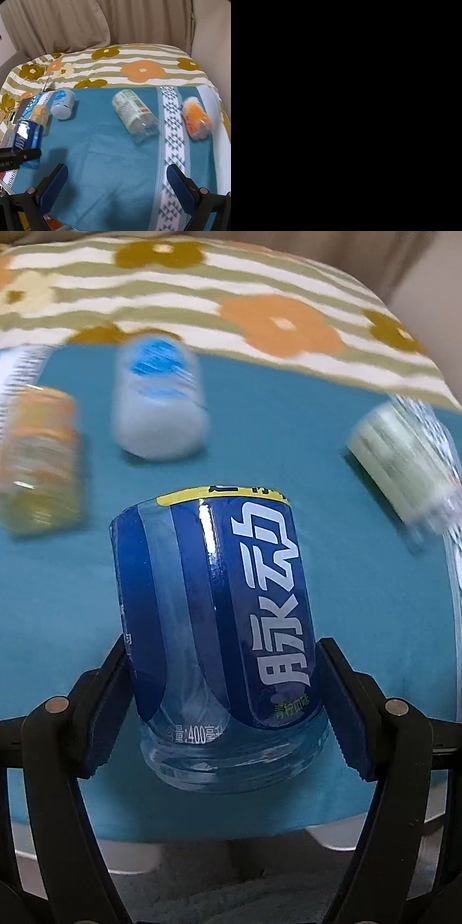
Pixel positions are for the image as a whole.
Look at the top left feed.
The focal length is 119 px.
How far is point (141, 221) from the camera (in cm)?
17.0
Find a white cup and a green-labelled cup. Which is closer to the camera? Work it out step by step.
White cup: at (63, 104), depth ~ 28.4 cm
Green-labelled cup: at (133, 114), depth ~ 22.3 cm
Comparison: 22.3 < 28.4
Closer to the camera: green-labelled cup
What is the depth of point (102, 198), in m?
0.205
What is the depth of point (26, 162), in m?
0.141
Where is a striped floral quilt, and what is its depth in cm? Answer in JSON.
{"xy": [116, 65], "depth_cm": 76.2}
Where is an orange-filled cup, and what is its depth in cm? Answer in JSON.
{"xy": [196, 121], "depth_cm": 20.4}
